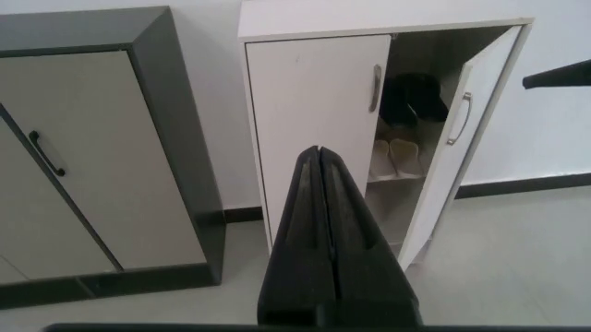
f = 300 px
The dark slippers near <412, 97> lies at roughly 0.698 m from the camera.
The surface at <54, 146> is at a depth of 0.598 m.
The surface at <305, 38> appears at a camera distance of 0.510 m.
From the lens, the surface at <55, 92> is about 0.532 m away.
